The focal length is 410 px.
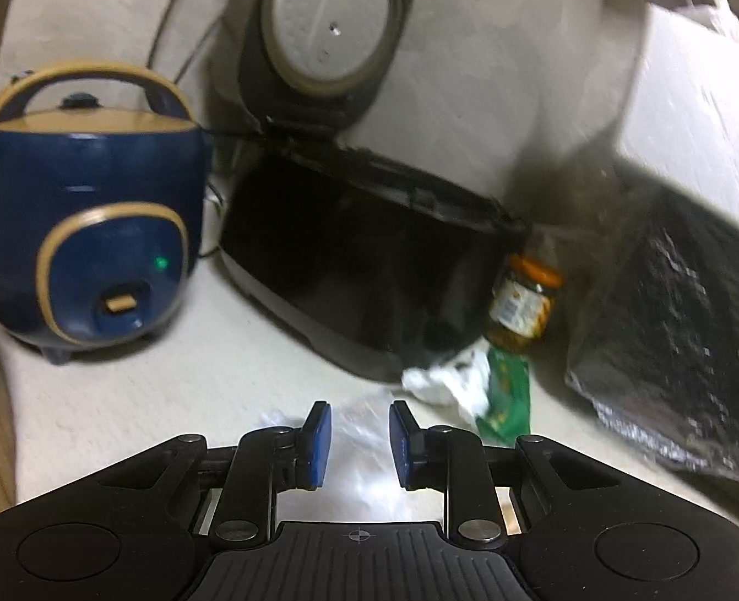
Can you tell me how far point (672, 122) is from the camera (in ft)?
0.880

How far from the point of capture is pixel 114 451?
0.723 feet

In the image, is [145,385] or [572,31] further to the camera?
[572,31]

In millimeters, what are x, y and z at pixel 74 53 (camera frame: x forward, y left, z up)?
(289, 309, 266)

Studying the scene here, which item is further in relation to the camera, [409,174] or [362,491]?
[409,174]

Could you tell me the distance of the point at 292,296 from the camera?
367 mm

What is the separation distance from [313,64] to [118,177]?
32.4 centimetres

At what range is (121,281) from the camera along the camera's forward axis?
0.241 m

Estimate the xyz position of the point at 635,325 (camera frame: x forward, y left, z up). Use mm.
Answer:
(356, -272, -23)

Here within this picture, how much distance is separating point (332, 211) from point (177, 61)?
285mm

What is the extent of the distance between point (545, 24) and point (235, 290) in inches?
22.08

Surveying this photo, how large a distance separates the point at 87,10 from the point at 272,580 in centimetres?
50.2

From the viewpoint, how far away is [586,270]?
52.8 cm

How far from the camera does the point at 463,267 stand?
1.093 ft

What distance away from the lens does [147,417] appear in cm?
25.7

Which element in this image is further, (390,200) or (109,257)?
(390,200)

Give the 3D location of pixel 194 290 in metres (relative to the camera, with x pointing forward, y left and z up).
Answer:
(0.425, 0.193, 0.012)

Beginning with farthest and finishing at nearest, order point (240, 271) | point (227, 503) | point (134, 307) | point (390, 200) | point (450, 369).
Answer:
point (240, 271) → point (450, 369) → point (390, 200) → point (134, 307) → point (227, 503)

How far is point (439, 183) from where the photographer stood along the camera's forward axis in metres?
0.508

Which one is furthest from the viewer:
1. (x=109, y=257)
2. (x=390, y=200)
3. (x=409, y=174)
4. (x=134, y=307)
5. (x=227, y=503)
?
(x=409, y=174)

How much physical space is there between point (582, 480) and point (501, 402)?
0.905 feet

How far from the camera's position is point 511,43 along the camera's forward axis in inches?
19.27

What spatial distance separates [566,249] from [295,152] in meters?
0.401
